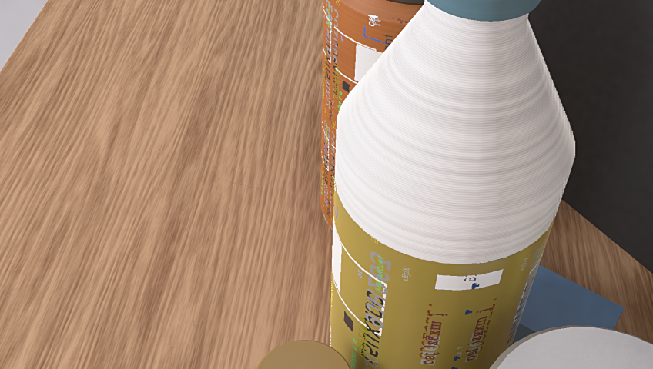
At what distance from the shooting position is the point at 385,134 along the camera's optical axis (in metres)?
0.197

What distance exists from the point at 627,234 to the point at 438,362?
0.160 meters

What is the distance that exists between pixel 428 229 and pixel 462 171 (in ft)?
0.063

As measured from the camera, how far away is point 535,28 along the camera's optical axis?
0.355 meters

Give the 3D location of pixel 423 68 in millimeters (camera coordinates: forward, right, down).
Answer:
(188, 24, -29)

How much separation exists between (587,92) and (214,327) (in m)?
0.199

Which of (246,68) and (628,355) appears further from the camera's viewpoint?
(246,68)

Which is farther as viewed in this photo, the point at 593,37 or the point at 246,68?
the point at 246,68

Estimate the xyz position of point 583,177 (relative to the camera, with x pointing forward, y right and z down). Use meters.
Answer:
(0.368, 0.126, -0.004)

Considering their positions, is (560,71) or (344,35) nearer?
(344,35)

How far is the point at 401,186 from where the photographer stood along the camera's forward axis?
0.196 m

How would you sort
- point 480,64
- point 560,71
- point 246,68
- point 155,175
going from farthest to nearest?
point 246,68 > point 155,175 > point 560,71 > point 480,64

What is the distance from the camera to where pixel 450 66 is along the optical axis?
18.4 centimetres

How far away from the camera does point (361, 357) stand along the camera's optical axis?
0.259m

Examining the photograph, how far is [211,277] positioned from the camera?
349 millimetres

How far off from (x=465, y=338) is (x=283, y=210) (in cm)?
16.3

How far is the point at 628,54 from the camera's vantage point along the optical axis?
0.316m

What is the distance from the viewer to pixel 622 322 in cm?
33.4

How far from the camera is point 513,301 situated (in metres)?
0.232

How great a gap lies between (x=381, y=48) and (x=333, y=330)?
0.345ft

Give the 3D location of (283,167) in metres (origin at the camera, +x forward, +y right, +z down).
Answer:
(0.402, -0.023, -0.009)

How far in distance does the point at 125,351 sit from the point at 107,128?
149mm

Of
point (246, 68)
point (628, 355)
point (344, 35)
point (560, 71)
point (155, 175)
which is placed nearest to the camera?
point (628, 355)
